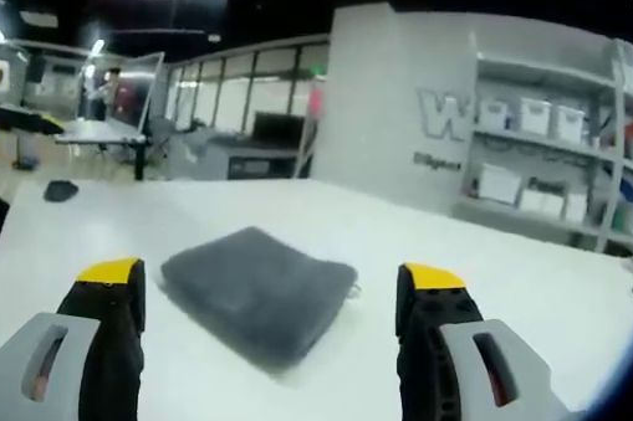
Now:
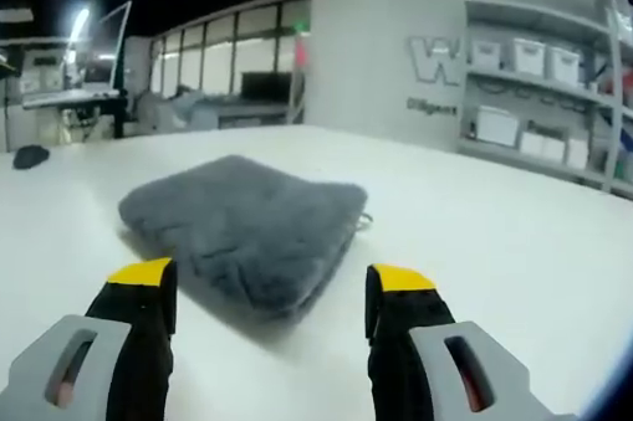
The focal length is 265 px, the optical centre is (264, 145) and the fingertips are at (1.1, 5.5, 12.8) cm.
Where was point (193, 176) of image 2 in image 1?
[217, 244]
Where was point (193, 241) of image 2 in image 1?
[221, 300]
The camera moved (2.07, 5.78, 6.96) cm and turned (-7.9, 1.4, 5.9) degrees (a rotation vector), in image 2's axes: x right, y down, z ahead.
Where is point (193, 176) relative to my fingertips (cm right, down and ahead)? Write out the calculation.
In image 1: (217, 244)
Lens distortion: too large to triangulate
Estimated depth ≈ 26.8 cm
Right of the camera ≈ -7.4 cm
Down from the camera ≈ 3.3 cm
Offset = (right, down, depth) − fingertips = (-7.4, 3.3, 26.8) − (1.1, 5.5, 12.8) = (-8.5, -2.2, 14.0) cm
If I closed now, would that point be between the fingertips? no
